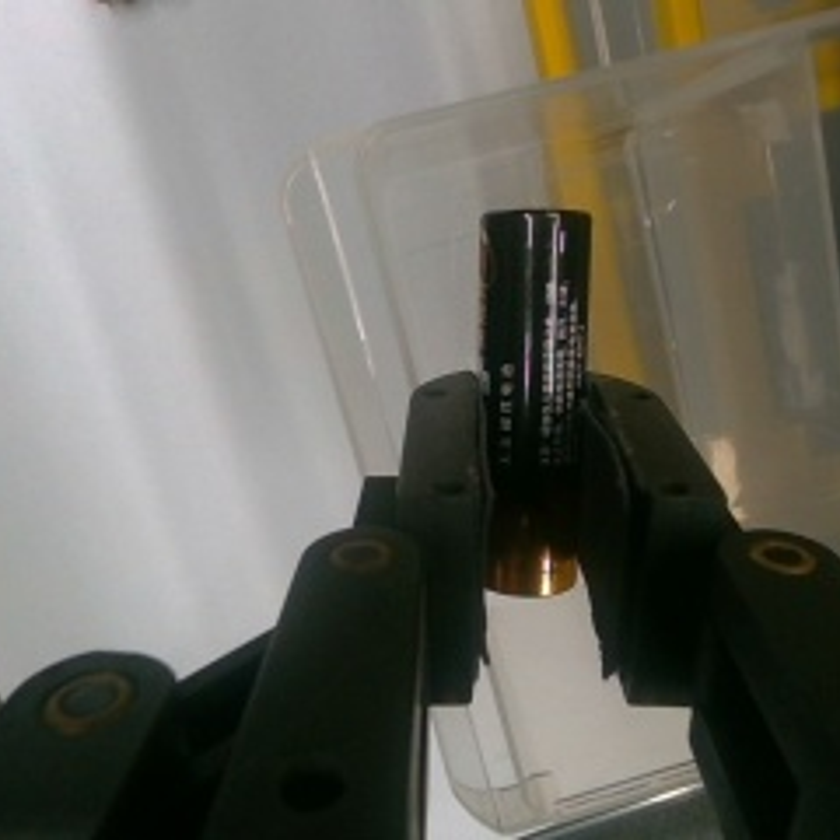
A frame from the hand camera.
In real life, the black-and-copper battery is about 5.3 centimetres long.
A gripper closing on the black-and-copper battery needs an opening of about 1.3 centimetres.
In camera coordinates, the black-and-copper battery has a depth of 9.9 centimetres.
